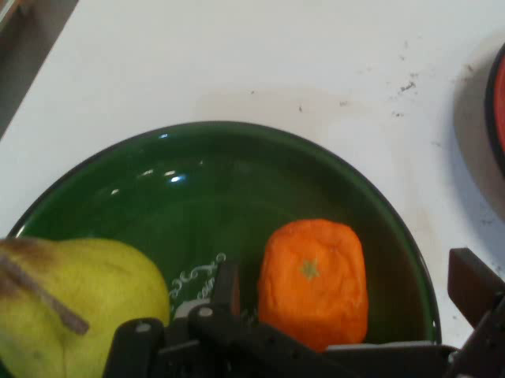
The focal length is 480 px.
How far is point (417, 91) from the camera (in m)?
0.329
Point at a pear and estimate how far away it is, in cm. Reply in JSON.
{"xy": [75, 304], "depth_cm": 18.3}
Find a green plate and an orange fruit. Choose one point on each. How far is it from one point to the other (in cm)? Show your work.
Green plate: at (212, 181), depth ≈ 28.9 cm
Orange fruit: at (314, 281), depth ≈ 21.4 cm
Difference across the image ≈ 6.9 cm
Depth difference = 28.9 - 21.4 = 7.5 cm
Total distance = √(difference across the image² + depth difference²) = √(6.9² + 7.5²) = 10.2 cm
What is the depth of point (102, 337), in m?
0.192
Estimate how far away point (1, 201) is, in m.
0.294
